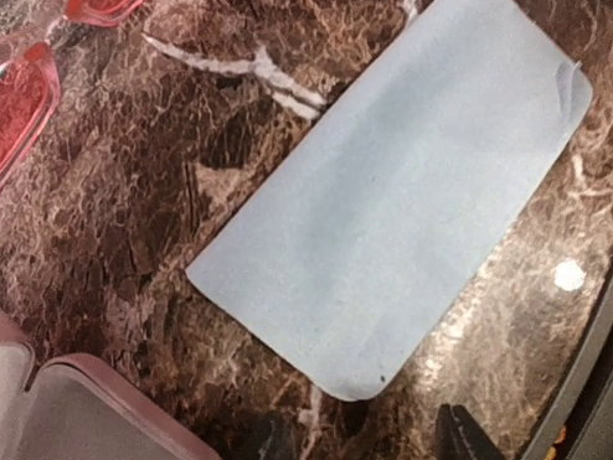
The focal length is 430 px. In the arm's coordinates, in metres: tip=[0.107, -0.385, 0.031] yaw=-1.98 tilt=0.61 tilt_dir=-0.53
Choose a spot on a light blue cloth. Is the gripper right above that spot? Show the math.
Light blue cloth: pixel (357, 243)
Where the gripper would land: (360, 401)
Offset right in the image ≈ 0.000 m
Offset up in the image ≈ 0.047 m
Image right, in the arm's axes = (cos(yaw), sin(yaw)) = (cos(-1.98), sin(-1.98)) = (-0.398, -0.917)
Image up, in the arm's axes = (-sin(yaw), cos(yaw)) = (0.917, -0.398)
Move = offset right * image right + offset up * image up = 0.000 * (-0.398, -0.917) + 0.047 * (0.917, -0.398) = (0.043, -0.019) m
New position = tip + move = (0.107, -0.385) + (0.043, -0.019) = (0.150, -0.404) m
Length of the move = sqrt(0.043^2 + (-0.019)^2) = 0.047 m
Lined up (within 0.02 m)? 0.047 >= 0.02, so no
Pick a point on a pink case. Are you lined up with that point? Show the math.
Pink case: pixel (78, 434)
Where the gripper would land: (360, 401)
Offset right in the image ≈ -0.094 m
Offset up in the image ≈ -0.019 m
Image right, in the arm's axes = (cos(yaw), sin(yaw)) = (cos(-1.98), sin(-1.98)) = (-0.398, -0.917)
Image up, in the arm's axes = (-sin(yaw), cos(yaw)) = (0.917, -0.398)
Move = offset right * image right + offset up * image up = -0.094 * (-0.398, -0.917) + (-0.019) * (0.917, -0.398) = (0.020, 0.094) m
New position = tip + move = (0.107, -0.385) + (0.020, 0.094) = (0.127, -0.291) m
Length of the move = sqrt(0.020^2 + 0.094^2) = 0.096 m
Lined up (within 0.02 m)? 0.096 >= 0.02, so no
